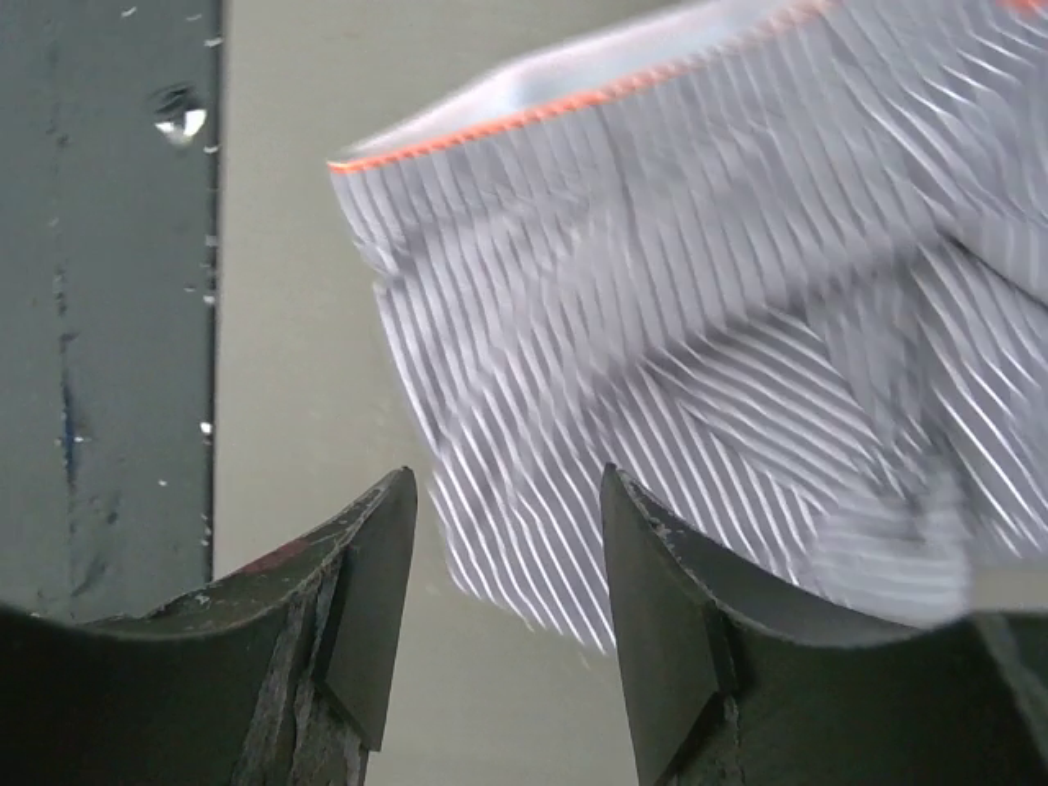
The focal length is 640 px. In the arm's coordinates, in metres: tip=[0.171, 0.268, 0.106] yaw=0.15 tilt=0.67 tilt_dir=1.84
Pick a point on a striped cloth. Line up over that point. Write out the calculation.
Striped cloth: pixel (732, 271)
Spot straight below the gripper: (535, 395)
Error right in the image ≈ 0.071 m
Error up in the image ≈ 0.048 m
Image right, in the arm's axes = (cos(yaw), sin(yaw)) = (cos(0.15), sin(0.15)) = (0.989, 0.149)
Image up, in the arm's axes = (-sin(yaw), cos(yaw)) = (-0.149, 0.989)
Move = error right * image right + error up * image up = 0.071 * (0.989, 0.149) + 0.048 * (-0.149, 0.989) = (0.063, 0.058) m
Target = tip + move = (0.171, 0.268) + (0.063, 0.058) = (0.234, 0.326) m
Distance to move = sqrt(0.063^2 + 0.058^2) = 0.086 m
Lined up to begin with (within 0.02 m)? 0.086 >= 0.02, so no
